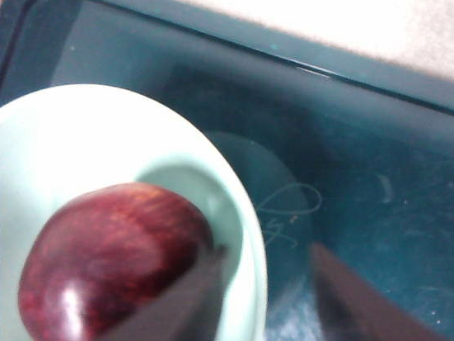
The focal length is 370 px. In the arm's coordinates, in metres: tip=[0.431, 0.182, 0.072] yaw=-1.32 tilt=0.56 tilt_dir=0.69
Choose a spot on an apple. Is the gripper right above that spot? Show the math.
Apple: at (117, 243)
Where the gripper would land: (270, 255)
Gap right in the image ≈ -0.038 m
Gap up in the image ≈ 0.004 m
Image right, in the arm's axes = (cos(yaw), sin(yaw)) = (cos(-1.32), sin(-1.32)) = (0.248, -0.969)
Image up, in the arm's axes = (-sin(yaw), cos(yaw)) = (0.969, 0.248)
Move = gap right · image right + gap up · image up = -0.038 · (0.248, -0.969) + 0.004 · (0.969, 0.248) = (-0.006, 0.038) m
Goal = tip + move = (0.431, 0.182) + (-0.006, 0.038) = (0.425, 0.220) m
Length of the move = √((-0.006)² + 0.038²) = 0.038 m
Lined up (within 0.02 m)? 0.038 ≥ 0.02, so no
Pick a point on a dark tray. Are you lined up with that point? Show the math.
Dark tray: at (391, 165)
Where the gripper would land: (270, 255)
Gap right in the image ≈ 0.041 m
Gap up in the image ≈ 0.033 m
Image right, in the arm's axes = (cos(yaw), sin(yaw)) = (cos(-1.32), sin(-1.32)) = (0.248, -0.969)
Image up, in the arm's axes = (-sin(yaw), cos(yaw)) = (0.969, 0.248)
Move = gap right · image right + gap up · image up = 0.041 · (0.248, -0.969) + 0.033 · (0.969, 0.248) = (0.042, -0.032) m
Goal = tip + move = (0.431, 0.182) + (0.042, -0.032) = (0.473, 0.150) m
Length of the move = √(0.042² + (-0.032)²) = 0.053 m
Lined up (within 0.02 m)? 0.053 ≥ 0.02, so no
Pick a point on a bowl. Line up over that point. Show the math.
Bowl: at (73, 140)
Where the gripper would land: (270, 255)
Gap right in the image ≈ -0.067 m
Gap up in the image ≈ 0.038 m
Image right, in the arm's axes = (cos(yaw), sin(yaw)) = (cos(-1.32), sin(-1.32)) = (0.248, -0.969)
Image up, in the arm's axes = (-sin(yaw), cos(yaw)) = (0.969, 0.248)
Move = gap right · image right + gap up · image up = -0.067 · (0.248, -0.969) + 0.038 · (0.969, 0.248) = (0.020, 0.074) m
Goal = tip + move = (0.431, 0.182) + (0.020, 0.074) = (0.451, 0.256) m
Length of the move = √(0.020² + 0.074²) = 0.077 m
Already lined up (within 0.02 m)? 0.077 ≥ 0.02, so no
